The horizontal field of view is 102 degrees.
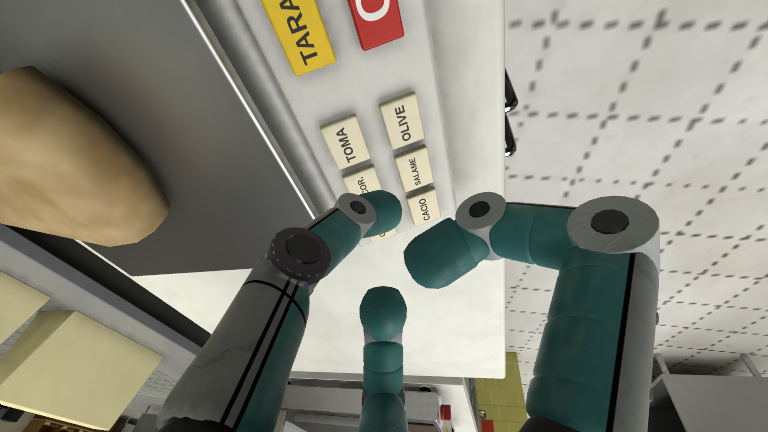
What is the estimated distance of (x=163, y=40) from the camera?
17.7 centimetres

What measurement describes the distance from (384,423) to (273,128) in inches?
8.42

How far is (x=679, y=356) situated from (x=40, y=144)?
11.604ft

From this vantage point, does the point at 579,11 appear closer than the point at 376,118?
No

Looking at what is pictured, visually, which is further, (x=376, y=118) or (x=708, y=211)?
(x=708, y=211)

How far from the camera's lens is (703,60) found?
39.23 inches

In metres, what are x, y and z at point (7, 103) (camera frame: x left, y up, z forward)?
(0.206, 0.062, 0.171)

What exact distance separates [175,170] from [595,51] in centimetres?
124.7

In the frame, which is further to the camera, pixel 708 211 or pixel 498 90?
pixel 708 211

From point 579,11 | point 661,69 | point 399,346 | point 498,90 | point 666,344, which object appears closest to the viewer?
point 399,346

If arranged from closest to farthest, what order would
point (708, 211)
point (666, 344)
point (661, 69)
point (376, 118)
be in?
point (376, 118)
point (661, 69)
point (708, 211)
point (666, 344)

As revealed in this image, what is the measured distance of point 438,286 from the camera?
3.28 inches

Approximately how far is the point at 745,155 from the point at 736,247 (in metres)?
0.628

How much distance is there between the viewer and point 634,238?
56mm

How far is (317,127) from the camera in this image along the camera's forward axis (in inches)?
9.54

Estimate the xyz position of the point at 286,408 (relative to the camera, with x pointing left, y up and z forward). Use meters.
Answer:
(0.293, -0.579, 0.942)

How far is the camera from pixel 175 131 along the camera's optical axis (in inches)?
8.75

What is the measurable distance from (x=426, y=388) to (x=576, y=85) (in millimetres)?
1116

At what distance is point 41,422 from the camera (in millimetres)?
7131

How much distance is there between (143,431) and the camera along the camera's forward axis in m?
6.549

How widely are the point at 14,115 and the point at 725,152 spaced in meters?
1.847

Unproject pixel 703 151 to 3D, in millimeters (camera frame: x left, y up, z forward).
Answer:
(-1238, 250, 1213)

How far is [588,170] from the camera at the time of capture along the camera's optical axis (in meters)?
1.335
